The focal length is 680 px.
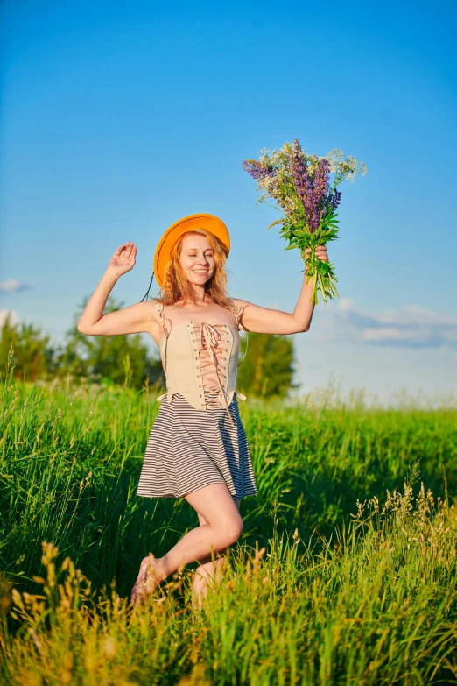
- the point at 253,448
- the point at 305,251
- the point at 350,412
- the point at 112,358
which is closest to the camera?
the point at 305,251

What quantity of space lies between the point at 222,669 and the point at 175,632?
1.65 feet

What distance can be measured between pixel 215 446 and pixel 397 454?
5.88m

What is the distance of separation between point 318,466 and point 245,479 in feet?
12.4

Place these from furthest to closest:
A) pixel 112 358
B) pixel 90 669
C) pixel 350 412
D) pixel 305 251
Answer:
pixel 112 358, pixel 350 412, pixel 305 251, pixel 90 669

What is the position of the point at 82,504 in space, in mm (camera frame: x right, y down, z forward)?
(-936, 1035, 4391)

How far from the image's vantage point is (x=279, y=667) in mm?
2418

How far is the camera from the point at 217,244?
13.8 ft

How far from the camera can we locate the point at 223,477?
364 cm

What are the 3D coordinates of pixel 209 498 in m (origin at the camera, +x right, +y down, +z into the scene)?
(-0.09, 0.78, 3.44)

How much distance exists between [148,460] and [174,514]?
1.46m

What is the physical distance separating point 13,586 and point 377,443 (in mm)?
5964

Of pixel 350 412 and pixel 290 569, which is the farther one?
pixel 350 412

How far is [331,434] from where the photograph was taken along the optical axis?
8234 millimetres

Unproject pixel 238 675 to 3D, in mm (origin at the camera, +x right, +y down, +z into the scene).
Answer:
(36, 1205, 2475)

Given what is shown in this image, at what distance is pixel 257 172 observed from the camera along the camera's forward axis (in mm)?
4191

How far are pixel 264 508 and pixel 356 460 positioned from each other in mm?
2267

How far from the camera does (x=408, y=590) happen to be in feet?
10.8

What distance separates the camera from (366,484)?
25.3 ft

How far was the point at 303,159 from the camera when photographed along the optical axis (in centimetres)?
411

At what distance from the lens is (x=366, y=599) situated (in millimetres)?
2951

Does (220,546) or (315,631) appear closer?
(315,631)

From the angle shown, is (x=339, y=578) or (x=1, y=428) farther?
(x=1, y=428)
